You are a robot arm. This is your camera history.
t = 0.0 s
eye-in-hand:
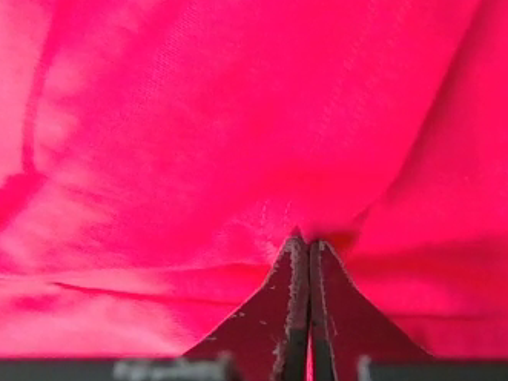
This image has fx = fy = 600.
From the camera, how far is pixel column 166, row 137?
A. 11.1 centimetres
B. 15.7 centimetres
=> B. 15.7 centimetres
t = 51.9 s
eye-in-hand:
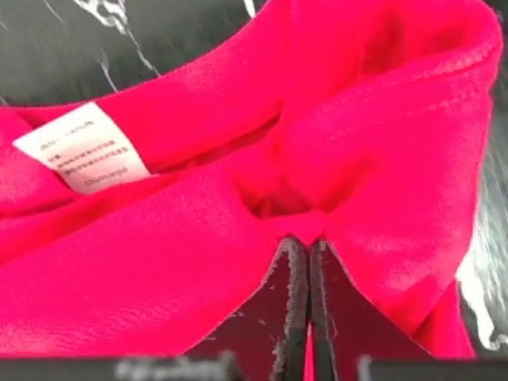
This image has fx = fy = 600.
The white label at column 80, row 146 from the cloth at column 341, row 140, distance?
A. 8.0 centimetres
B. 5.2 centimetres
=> A. 8.0 centimetres
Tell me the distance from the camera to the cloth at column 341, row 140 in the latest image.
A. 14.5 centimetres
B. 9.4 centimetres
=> A. 14.5 centimetres
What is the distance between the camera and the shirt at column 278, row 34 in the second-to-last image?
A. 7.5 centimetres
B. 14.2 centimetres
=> B. 14.2 centimetres
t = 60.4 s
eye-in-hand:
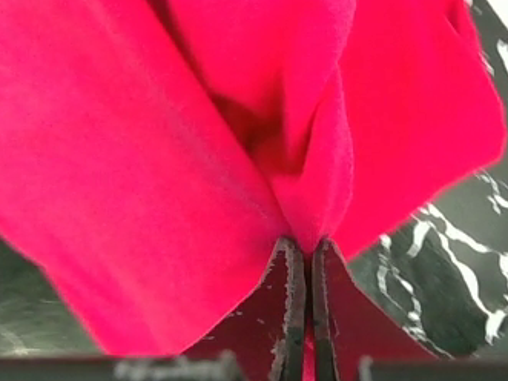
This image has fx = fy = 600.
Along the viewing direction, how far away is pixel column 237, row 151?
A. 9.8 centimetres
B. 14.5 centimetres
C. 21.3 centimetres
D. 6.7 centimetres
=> B. 14.5 centimetres
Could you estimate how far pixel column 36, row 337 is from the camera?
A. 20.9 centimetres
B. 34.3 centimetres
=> B. 34.3 centimetres
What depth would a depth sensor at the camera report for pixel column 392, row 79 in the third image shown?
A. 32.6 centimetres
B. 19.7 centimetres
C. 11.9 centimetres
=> A. 32.6 centimetres
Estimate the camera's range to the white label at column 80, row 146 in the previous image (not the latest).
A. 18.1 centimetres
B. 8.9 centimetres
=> A. 18.1 centimetres
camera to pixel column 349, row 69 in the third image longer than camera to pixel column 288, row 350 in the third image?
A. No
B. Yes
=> B. Yes
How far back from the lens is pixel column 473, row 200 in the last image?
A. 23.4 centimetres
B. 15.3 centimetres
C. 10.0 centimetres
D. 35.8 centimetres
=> D. 35.8 centimetres
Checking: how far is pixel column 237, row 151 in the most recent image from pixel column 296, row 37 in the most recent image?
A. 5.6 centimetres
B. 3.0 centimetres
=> B. 3.0 centimetres
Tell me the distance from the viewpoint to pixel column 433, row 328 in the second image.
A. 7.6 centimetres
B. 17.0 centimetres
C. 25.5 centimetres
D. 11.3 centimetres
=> B. 17.0 centimetres
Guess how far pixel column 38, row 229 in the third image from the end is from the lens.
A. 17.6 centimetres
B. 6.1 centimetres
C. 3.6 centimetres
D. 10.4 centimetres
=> A. 17.6 centimetres
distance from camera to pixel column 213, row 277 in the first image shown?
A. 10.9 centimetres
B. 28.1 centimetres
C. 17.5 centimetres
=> C. 17.5 centimetres
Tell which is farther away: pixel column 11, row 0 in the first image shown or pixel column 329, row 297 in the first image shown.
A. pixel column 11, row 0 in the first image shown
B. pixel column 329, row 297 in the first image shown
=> A. pixel column 11, row 0 in the first image shown
